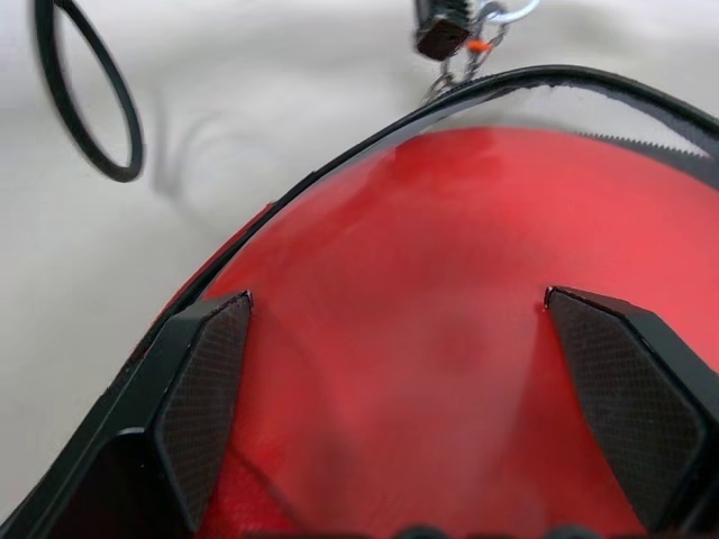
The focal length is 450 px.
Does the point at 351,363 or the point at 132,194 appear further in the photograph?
the point at 132,194

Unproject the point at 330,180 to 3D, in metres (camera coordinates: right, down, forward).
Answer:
(-0.007, -0.025, 0.125)

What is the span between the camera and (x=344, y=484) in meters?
0.083

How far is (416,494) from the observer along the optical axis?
0.081m

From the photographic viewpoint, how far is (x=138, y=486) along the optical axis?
0.060 meters

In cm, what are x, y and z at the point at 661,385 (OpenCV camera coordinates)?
(4.5, 1.7, 6.5)

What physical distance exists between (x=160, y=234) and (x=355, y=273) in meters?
0.071

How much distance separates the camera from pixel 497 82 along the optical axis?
0.496 ft

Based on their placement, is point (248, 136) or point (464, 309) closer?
point (464, 309)

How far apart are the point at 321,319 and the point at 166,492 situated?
0.155 ft

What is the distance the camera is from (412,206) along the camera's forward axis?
4.56 inches

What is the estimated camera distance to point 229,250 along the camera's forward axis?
113 mm

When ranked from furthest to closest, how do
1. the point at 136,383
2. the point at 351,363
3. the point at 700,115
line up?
the point at 700,115, the point at 351,363, the point at 136,383

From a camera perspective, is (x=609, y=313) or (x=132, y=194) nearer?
(x=609, y=313)

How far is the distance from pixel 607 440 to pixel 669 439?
0.015 metres

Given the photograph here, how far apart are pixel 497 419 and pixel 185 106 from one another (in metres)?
0.158

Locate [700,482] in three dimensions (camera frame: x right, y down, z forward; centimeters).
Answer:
(4.7, 2.9, 6.0)

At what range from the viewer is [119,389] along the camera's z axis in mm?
63

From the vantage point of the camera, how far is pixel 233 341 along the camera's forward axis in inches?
3.54

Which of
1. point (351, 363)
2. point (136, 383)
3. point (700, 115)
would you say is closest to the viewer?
point (136, 383)

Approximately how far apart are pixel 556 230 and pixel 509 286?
21 mm

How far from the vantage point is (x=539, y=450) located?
0.277ft

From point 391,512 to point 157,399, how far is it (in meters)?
0.047
